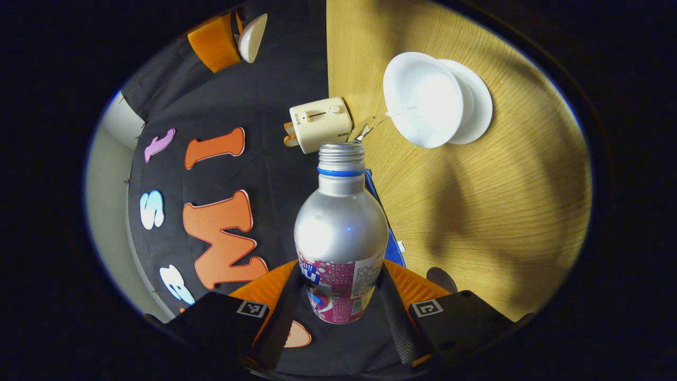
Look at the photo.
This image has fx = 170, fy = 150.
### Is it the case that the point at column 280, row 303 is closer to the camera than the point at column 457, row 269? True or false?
True.

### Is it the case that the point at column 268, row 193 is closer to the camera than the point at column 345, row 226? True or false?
False.

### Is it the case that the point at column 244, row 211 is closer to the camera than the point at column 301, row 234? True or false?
False.

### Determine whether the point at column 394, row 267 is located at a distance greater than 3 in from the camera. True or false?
True.

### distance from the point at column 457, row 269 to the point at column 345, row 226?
6.7 in.

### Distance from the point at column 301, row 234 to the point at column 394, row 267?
3.3 in.

